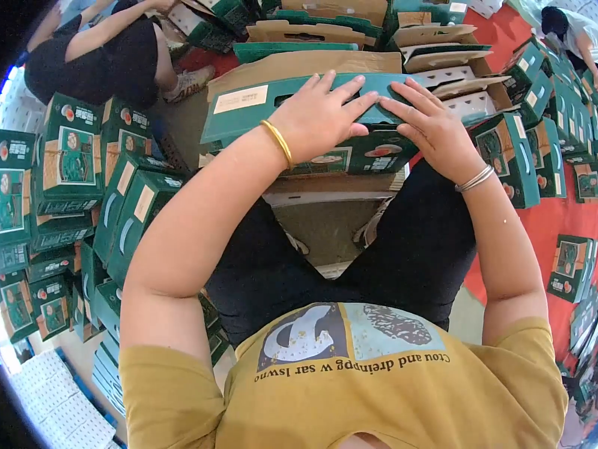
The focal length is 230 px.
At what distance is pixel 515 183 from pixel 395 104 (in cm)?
62.3

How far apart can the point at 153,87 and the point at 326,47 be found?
0.714 meters

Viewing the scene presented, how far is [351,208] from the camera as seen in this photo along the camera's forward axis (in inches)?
29.52

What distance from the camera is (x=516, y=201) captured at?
491 millimetres

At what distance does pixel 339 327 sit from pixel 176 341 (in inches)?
6.48

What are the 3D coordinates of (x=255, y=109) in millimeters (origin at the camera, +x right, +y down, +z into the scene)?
(-63, -154, 282)

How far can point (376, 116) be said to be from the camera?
248 millimetres

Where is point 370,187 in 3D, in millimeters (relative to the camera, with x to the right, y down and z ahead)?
(156, -82, 486)

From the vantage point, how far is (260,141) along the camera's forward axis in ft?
0.723

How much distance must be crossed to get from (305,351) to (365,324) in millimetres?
72

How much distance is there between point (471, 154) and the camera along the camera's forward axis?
0.214m

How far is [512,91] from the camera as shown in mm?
500

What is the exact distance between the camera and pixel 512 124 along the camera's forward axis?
1.462 feet

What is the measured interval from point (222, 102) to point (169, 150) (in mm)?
640

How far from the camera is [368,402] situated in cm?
14.5

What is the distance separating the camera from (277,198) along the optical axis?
0.509 m

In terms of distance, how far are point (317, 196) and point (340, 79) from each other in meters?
0.278

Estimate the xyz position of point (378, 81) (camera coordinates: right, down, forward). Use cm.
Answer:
(11.4, -22.0, 29.0)
